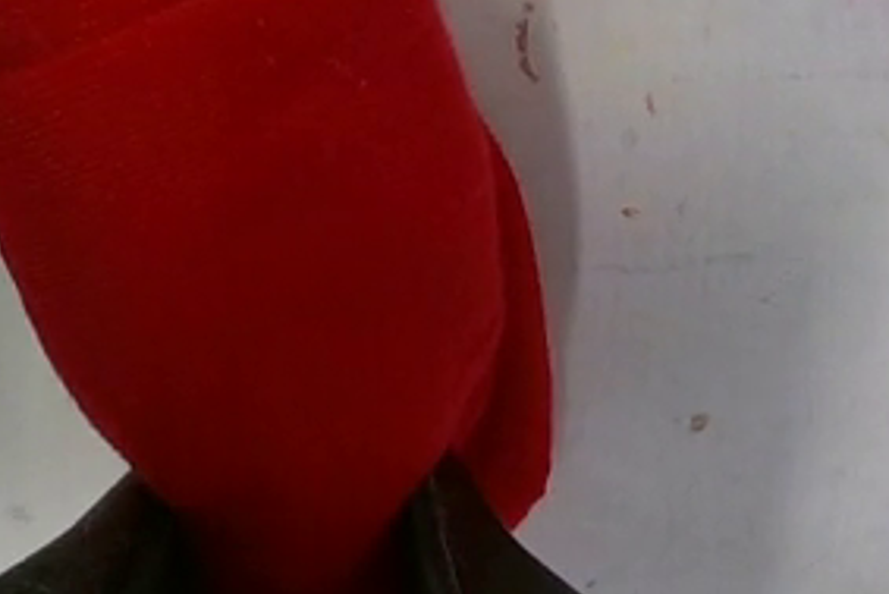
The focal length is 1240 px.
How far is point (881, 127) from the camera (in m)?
0.121
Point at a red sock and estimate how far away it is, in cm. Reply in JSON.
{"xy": [246, 187], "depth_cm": 10.3}
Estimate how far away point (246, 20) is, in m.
0.099
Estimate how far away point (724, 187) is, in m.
0.129
